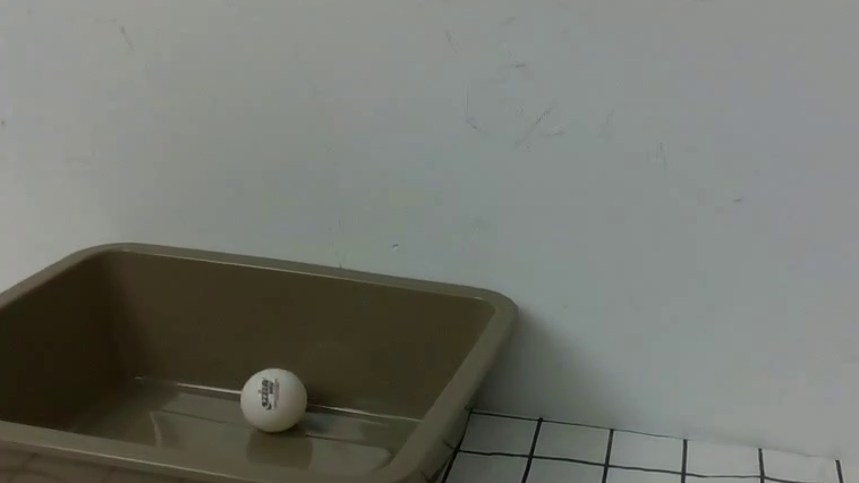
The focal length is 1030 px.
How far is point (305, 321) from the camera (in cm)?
68.4
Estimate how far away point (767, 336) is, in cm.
63.7
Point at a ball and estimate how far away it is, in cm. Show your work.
Location: (274, 392)
Edges: (251, 423), (296, 377)
Span in the image = √((296 - 251)² + (423 - 377)²) = 64 px
Real span ≈ 4.0 cm
Depth = focal length × real span / span in the image = 1030 × 4.0 / 64 = 64.4 cm
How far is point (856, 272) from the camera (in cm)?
60.6
